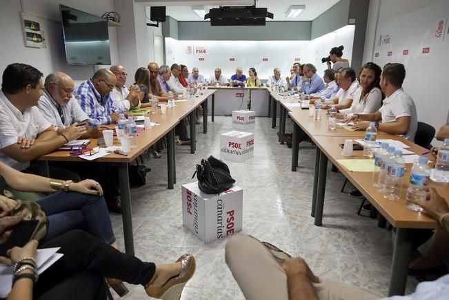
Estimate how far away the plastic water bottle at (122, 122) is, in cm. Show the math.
Edges: (122, 113), (120, 129)
True span ≈ 12.7 cm
Span in the image = √((122 − 120)² + (129 − 113)²) = 16 px
Focal length ≈ 300 px
Distance = focal length × true span / span in the image = 300 × 12.7 / 16 = 238.1 cm
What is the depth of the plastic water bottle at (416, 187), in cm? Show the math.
Edges: (422, 156), (413, 210)
True span ≈ 23.5 cm
Span in the image = √((422 − 413)² + (210 − 156)²) = 55 px
Distance = focal length × true span / span in the image = 300 × 23.5 / 55 = 128.2 cm
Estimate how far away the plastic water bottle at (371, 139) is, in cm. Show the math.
Edges: (373, 121), (367, 157)
True span ≈ 26.4 cm
Span in the image = √((373 − 367)² + (157 − 121)²) = 36 px
Distance = focal length × true span / span in the image = 300 × 26.4 / 36 = 220.0 cm
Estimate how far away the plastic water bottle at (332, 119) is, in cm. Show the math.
Edges: (333, 105), (331, 130)
True span ≈ 22.6 cm
Span in the image = √((333 − 331)² + (130 − 105)²) = 25 px
Distance = focal length × true span / span in the image = 300 × 22.6 / 25 = 271.2 cm
